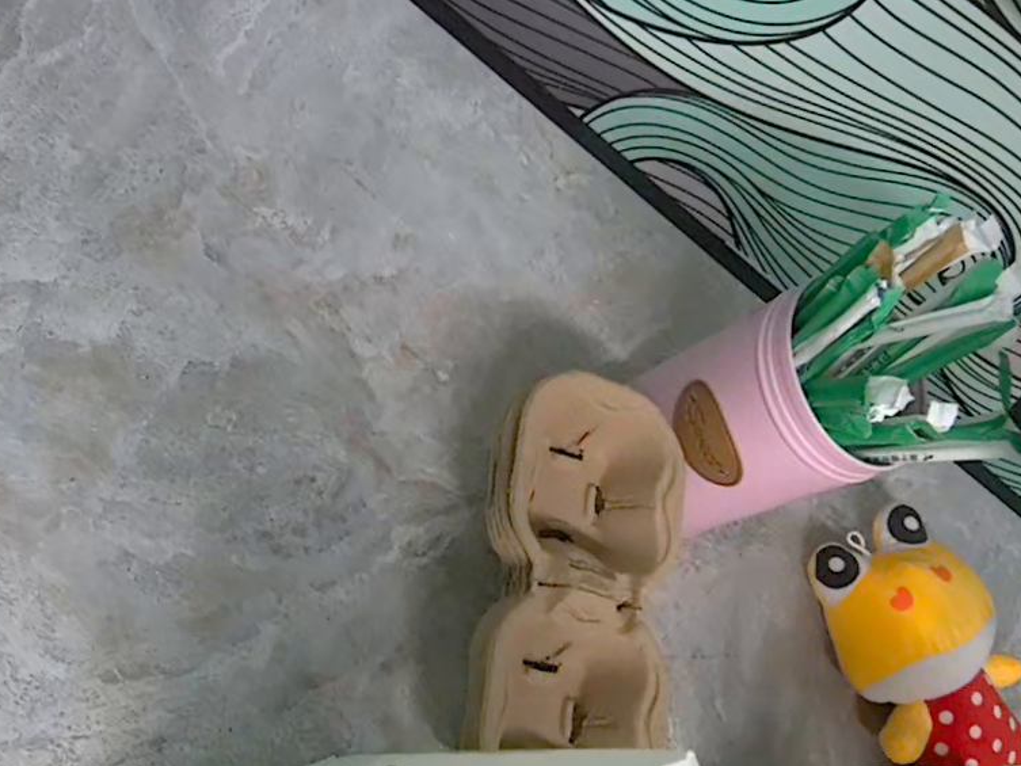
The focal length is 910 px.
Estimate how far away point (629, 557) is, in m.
0.499
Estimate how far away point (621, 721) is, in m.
0.469
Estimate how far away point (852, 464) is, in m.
0.458
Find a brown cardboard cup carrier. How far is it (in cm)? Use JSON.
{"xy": [591, 471], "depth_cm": 52.4}
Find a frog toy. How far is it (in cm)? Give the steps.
Position in the image: (909, 606)
Opposite edges: (865, 697), (992, 637)
Apparent size = √((992 − 865)² + (697 − 637)²) = 140 px
Physical size ≈ 8.9 cm
Distance = focal length × physical size / apparent size = 910 × 8.9 / 140 = 57.9 cm
